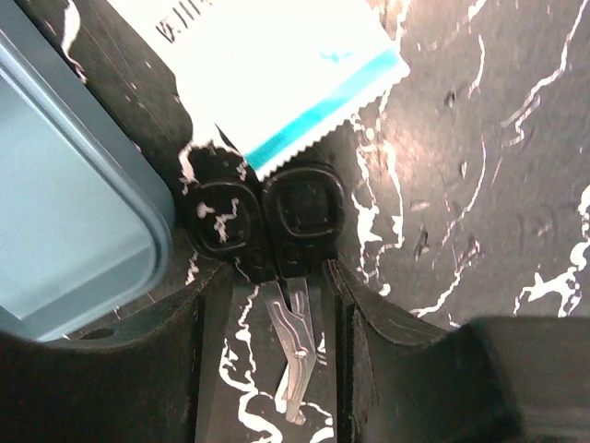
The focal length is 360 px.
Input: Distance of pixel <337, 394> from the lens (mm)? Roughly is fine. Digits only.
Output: 104
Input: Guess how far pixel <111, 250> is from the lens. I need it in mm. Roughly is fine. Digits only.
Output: 145
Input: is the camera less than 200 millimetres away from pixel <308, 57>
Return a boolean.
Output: True
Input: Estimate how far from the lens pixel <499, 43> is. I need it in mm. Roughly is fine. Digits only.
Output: 110
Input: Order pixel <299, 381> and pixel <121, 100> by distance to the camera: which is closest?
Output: pixel <121, 100>
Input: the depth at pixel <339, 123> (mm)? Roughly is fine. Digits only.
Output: 121
